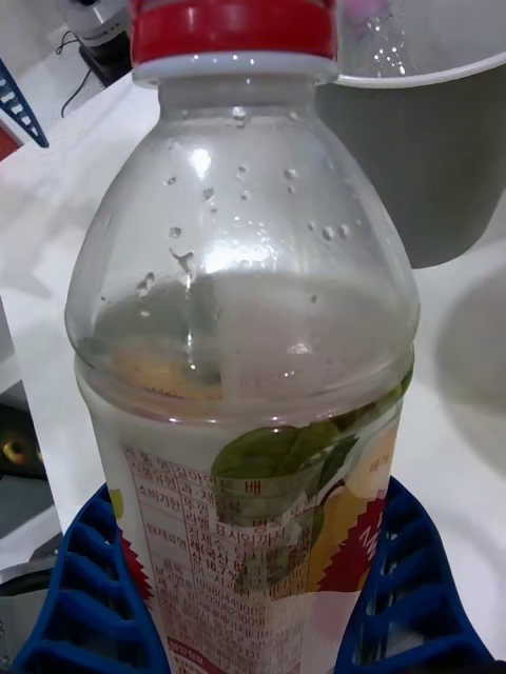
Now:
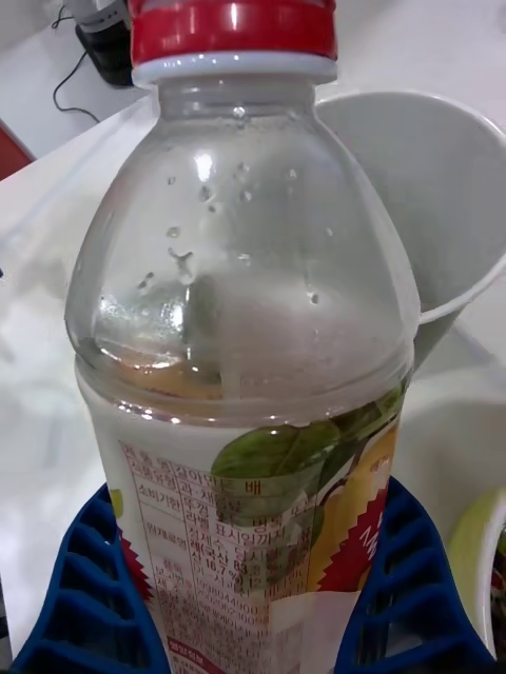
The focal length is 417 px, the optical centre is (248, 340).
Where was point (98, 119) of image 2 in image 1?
hidden
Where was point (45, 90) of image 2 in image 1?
[53, 109]
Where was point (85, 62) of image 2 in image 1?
[90, 78]
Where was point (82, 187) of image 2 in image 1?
[107, 133]
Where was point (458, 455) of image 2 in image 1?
out of view
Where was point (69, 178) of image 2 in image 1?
[92, 128]
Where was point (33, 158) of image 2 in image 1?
hidden
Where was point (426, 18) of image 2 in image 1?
out of view
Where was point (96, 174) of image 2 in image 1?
[119, 119]
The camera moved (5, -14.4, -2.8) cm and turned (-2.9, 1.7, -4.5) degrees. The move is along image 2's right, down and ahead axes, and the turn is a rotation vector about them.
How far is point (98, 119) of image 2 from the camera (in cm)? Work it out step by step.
In image 1: hidden, so can't triangulate
Depth ≈ 210.4 cm
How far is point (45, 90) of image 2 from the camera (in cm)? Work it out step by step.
In image 1: (53, 109)
Lens distortion: too large to triangulate
Depth ≈ 231.1 cm
